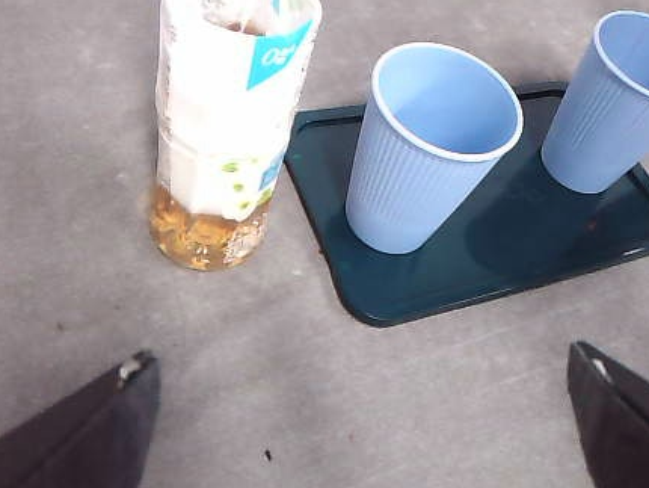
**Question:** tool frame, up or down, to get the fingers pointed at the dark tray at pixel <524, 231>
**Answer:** Down.

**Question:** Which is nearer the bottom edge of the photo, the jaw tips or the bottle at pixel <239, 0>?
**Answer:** The jaw tips.

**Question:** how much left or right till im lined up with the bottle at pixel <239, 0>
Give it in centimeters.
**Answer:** 4.8cm to the left.

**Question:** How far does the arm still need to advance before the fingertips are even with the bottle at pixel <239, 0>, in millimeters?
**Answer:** Around 157mm.

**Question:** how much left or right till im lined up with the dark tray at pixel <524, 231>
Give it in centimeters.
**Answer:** 10.4cm to the right.

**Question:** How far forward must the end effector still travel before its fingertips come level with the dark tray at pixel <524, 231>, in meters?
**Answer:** Around 0.314m.

